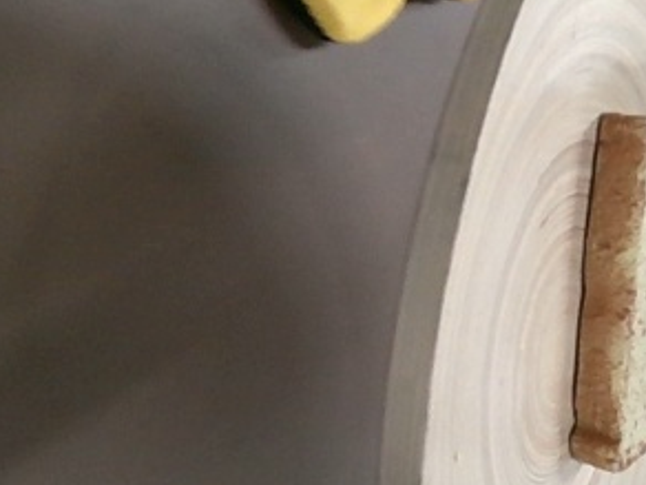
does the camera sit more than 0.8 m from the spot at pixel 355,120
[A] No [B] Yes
[A]
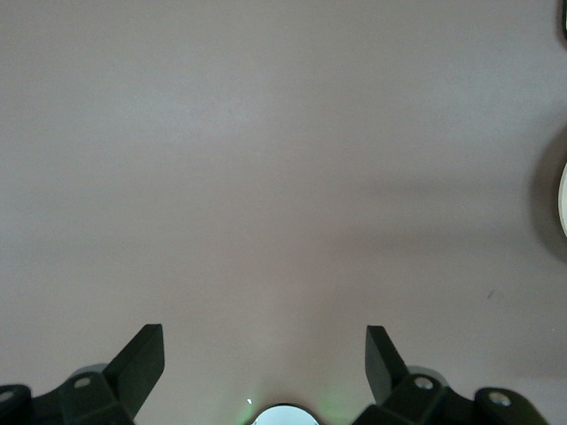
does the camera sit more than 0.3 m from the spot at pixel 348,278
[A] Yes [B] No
[A]
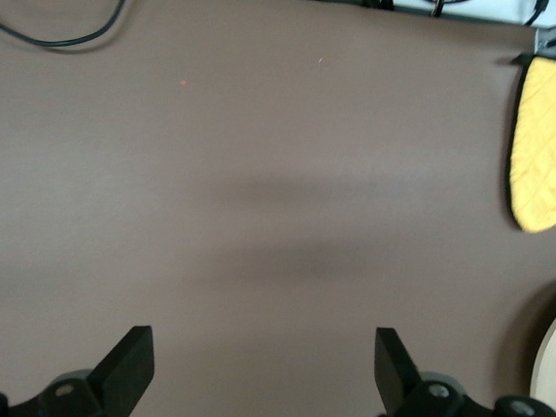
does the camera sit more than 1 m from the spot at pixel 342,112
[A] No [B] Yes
[A]
